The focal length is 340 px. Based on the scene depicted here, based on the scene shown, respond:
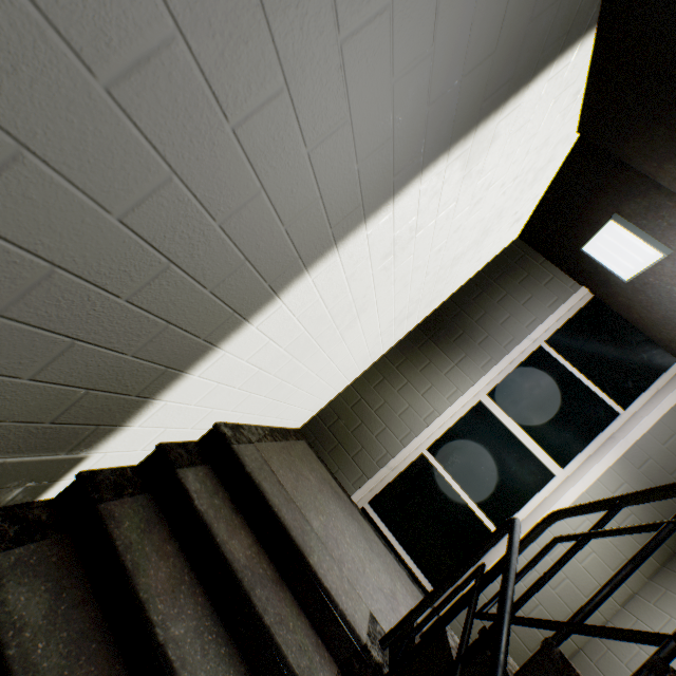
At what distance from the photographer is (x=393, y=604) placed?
7.44 feet

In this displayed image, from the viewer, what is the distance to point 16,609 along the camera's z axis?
108 cm

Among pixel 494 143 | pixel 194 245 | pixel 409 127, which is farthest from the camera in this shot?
pixel 494 143

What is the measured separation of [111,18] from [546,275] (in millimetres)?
4228

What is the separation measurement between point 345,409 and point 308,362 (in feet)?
5.01

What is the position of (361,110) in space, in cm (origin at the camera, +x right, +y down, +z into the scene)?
(7, -68, 100)

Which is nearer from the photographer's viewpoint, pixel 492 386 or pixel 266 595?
pixel 266 595

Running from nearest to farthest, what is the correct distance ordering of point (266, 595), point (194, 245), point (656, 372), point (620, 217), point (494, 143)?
point (194, 245)
point (266, 595)
point (494, 143)
point (620, 217)
point (656, 372)

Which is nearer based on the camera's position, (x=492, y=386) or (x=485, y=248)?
(x=485, y=248)

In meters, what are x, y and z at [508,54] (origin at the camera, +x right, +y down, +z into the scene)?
(0.64, -1.07, 1.28)

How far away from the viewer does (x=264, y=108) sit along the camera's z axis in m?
0.80

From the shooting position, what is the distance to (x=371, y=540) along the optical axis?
294 centimetres

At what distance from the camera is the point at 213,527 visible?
5.20 feet

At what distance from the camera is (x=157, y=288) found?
0.99m

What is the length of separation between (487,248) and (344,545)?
296 centimetres

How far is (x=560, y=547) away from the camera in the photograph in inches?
121

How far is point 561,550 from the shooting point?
3068 mm

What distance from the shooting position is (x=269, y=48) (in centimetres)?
71

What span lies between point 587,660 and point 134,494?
3678 millimetres

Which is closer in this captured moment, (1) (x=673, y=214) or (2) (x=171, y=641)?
(2) (x=171, y=641)

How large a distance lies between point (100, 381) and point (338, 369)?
2062mm

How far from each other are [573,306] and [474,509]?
247 cm

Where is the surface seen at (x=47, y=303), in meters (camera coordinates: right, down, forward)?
(-0.69, -0.08, 0.80)
